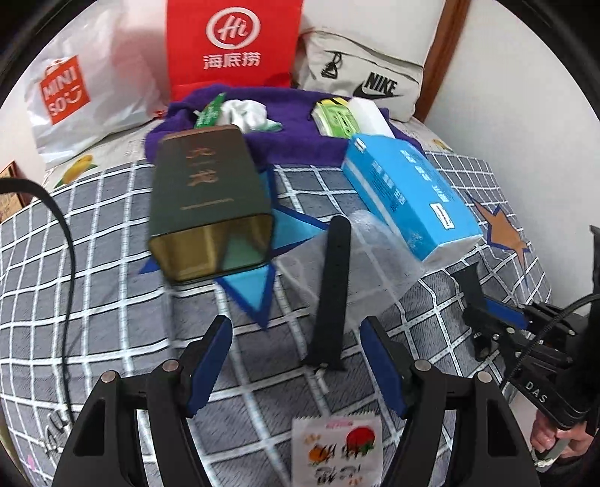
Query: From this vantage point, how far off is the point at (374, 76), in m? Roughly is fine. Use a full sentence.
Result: The point at (374, 76) has a depth from the camera of 0.34m.
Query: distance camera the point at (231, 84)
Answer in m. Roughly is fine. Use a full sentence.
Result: From the lens, the point at (231, 84) is about 0.31m away.
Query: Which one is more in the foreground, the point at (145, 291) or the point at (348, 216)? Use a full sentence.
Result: Of the point at (348, 216) and the point at (145, 291), the one nearer the lens is the point at (145, 291).
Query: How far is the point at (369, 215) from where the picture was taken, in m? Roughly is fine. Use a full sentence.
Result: The image puts the point at (369, 215) at a depth of 0.22m.
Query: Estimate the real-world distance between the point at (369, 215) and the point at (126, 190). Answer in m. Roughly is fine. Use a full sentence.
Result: Measured in 3D, the distance from the point at (369, 215) to the point at (126, 190) is 0.25m.
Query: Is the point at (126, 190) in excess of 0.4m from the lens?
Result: No.
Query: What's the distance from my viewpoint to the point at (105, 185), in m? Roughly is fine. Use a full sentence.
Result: Measured from the camera, the point at (105, 185) is 0.18m away.
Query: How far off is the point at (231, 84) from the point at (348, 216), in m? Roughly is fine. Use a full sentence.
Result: The actual distance between the point at (348, 216) and the point at (231, 84) is close to 0.33m.
